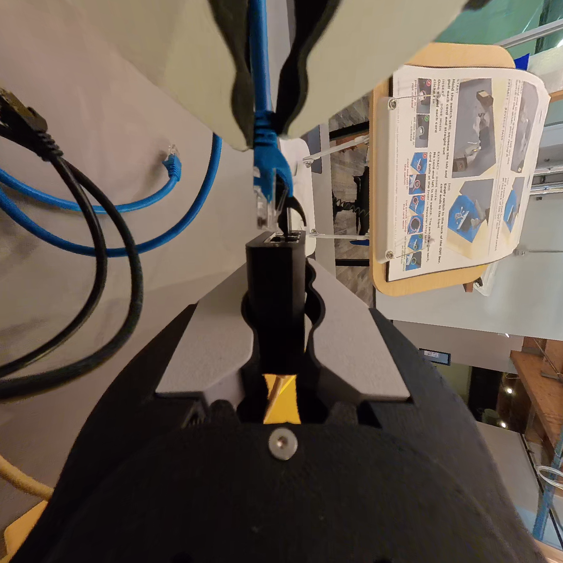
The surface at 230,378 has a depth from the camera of 6.7 cm.
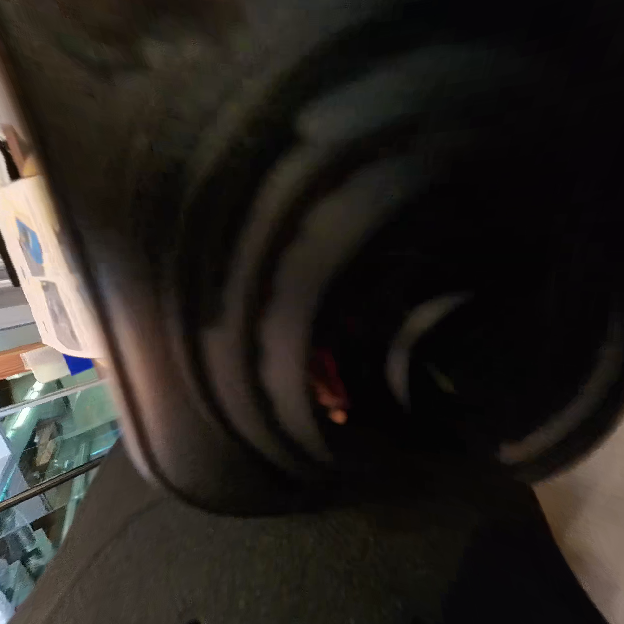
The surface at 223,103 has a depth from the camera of 3.5 cm.
